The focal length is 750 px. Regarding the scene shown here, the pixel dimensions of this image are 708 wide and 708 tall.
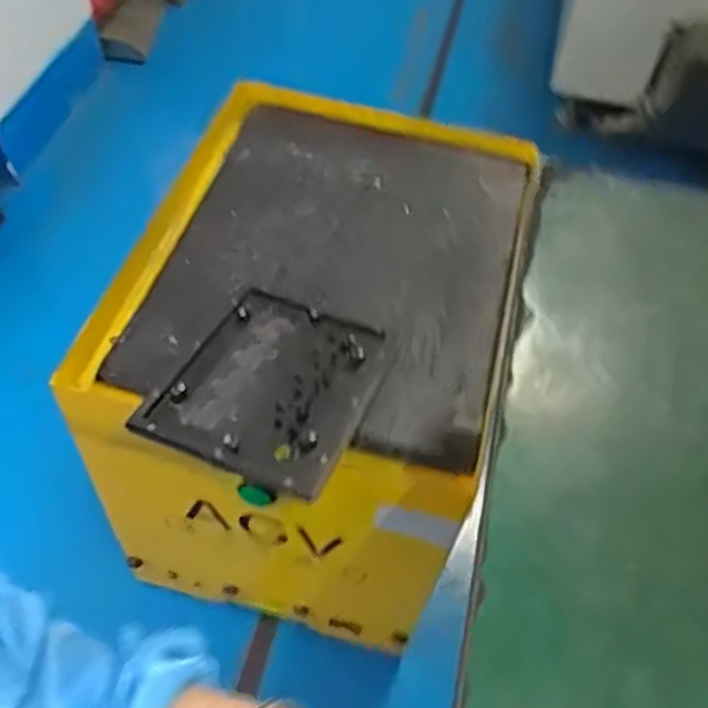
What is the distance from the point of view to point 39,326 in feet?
4.988

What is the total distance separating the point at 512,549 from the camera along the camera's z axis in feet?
1.528

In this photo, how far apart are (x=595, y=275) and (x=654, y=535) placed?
20.5 cm

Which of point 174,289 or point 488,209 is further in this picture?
point 488,209

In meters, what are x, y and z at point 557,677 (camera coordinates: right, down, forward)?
(0.116, 0.185, 0.428)

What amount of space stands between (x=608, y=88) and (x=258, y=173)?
3.716ft

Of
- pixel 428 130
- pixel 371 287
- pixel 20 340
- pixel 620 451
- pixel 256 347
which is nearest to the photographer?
pixel 620 451

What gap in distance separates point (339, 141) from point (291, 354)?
0.372m

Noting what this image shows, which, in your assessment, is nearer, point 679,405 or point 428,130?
point 679,405

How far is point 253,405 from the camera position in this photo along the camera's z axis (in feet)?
2.441

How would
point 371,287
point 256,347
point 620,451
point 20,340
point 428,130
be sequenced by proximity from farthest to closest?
point 20,340, point 428,130, point 371,287, point 256,347, point 620,451

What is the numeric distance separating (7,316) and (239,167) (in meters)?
0.769

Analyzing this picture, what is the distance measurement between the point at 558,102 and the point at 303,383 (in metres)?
1.406

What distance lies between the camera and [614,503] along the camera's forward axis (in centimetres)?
48.9

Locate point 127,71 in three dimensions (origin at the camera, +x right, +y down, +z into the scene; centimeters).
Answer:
(-58.7, -73.0, 193.6)

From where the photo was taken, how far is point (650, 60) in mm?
1687

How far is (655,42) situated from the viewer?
1659mm

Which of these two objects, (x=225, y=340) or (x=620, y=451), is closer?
(x=620, y=451)

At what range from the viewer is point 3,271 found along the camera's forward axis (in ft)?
5.166

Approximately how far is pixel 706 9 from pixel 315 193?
43.92 inches

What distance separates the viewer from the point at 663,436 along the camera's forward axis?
51.6cm

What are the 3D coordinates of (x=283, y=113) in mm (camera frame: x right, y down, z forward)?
(-97, -330, 1028)

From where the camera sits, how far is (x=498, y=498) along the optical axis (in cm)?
48.1
